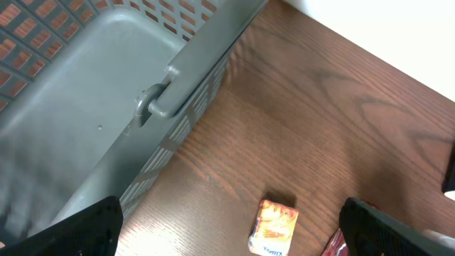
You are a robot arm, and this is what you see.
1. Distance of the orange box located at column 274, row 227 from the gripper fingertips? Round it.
0.26 meters
